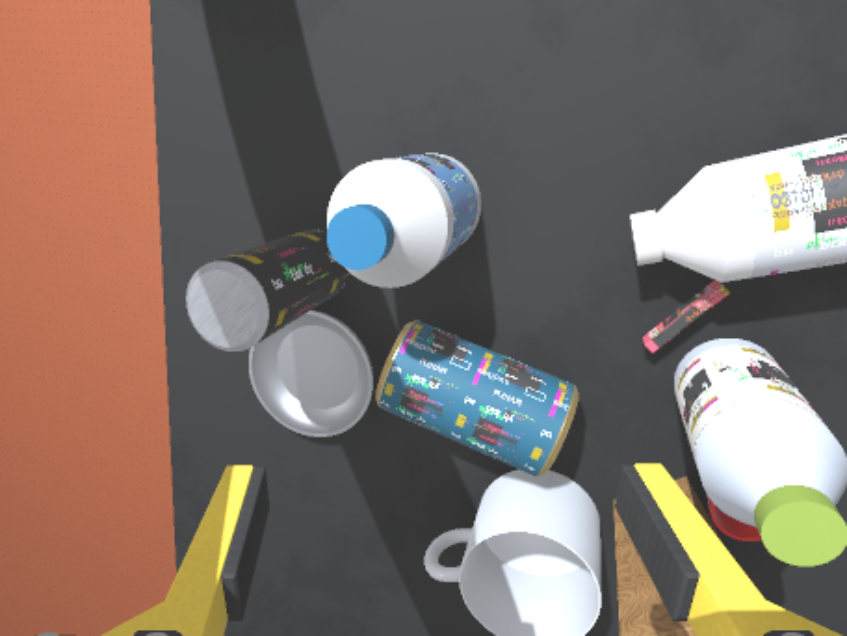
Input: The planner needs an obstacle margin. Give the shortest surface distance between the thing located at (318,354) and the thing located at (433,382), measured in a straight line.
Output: 1.2 cm
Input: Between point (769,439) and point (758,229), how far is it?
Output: 10.7 cm
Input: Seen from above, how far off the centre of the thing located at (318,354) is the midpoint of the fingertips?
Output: 20.0 cm
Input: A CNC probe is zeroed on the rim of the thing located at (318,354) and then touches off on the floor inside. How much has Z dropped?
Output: 1.7 cm
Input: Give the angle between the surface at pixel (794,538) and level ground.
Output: 0 degrees
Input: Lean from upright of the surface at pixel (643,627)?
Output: 1 degree
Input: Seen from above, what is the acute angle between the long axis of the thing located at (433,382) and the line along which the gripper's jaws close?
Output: 18 degrees
